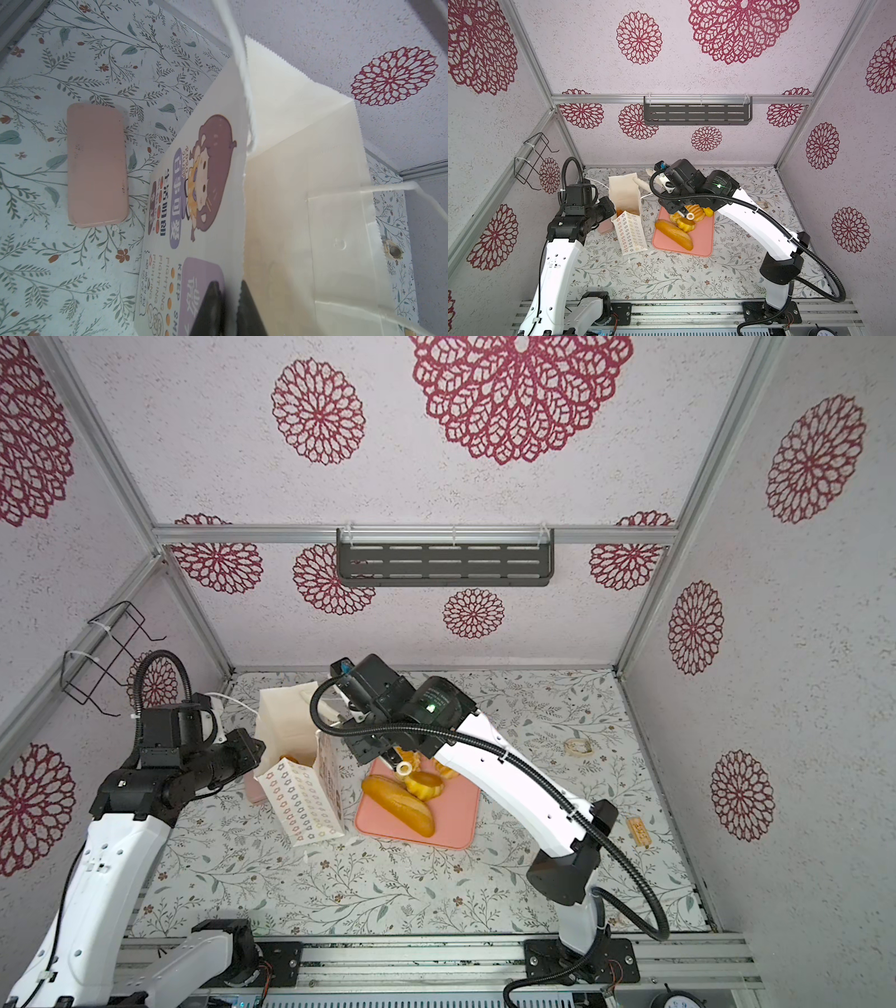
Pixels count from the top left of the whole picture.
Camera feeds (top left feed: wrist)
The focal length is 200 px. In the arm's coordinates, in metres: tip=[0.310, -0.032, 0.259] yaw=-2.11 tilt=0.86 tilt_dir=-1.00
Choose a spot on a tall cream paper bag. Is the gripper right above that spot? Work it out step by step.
Tall cream paper bag: at (300, 185)
Spot straight below the gripper: (151, 256)
Error right in the picture ≈ 0.097 m
Error up in the picture ≈ 0.067 m
Picture right, in the arm's axes = (cos(yaw), sin(yaw)) = (cos(-2.11), sin(-2.11)) = (-0.513, -0.858)
Picture up, in the arm's axes = (-sin(yaw), cos(yaw)) = (0.858, -0.513)
Move = error right × picture right + error up × picture up = 0.097 × (-0.513, -0.858) + 0.067 × (0.858, -0.513) = (0.008, -0.118) m
Goal = tip + move = (0.310, -0.032) + (0.008, -0.118) = (0.318, -0.150) m
Distance to move = √(0.008² + (-0.118)²) = 0.118 m
Lined up (within 0.02 m)? 0.118 ≥ 0.02, so no
